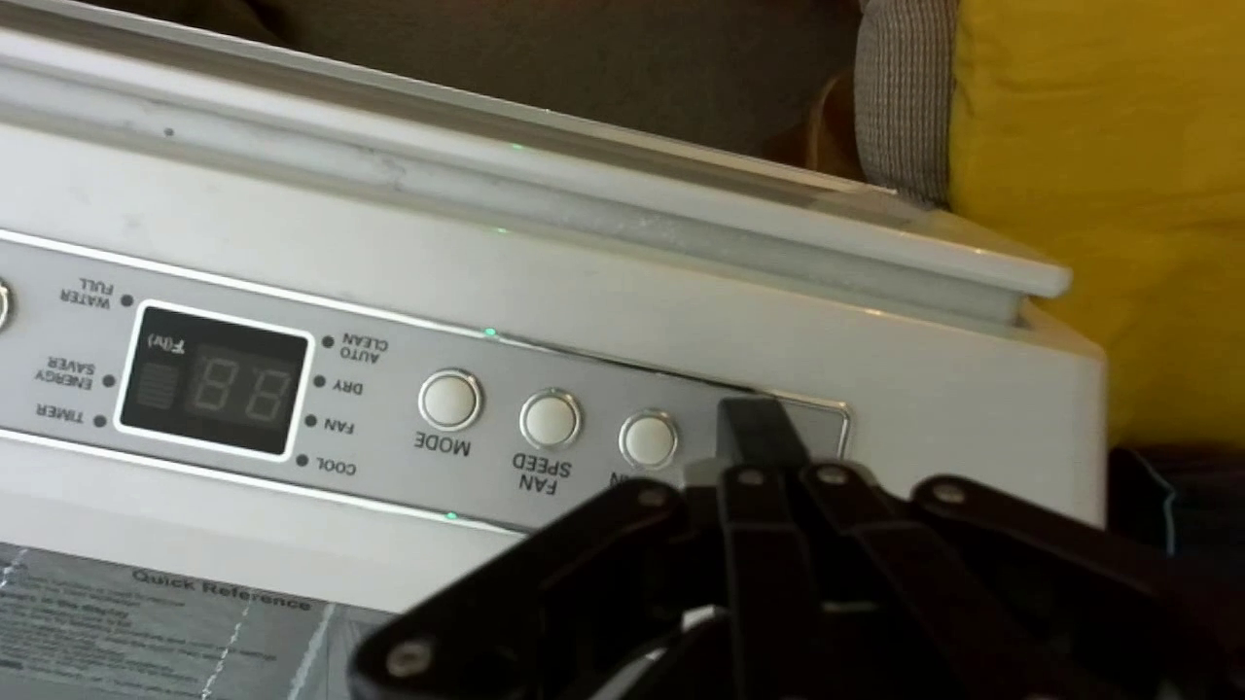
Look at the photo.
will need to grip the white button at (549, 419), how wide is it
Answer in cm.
1.6cm
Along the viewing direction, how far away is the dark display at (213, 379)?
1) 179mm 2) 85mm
1
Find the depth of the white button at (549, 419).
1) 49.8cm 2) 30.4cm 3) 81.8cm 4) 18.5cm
4
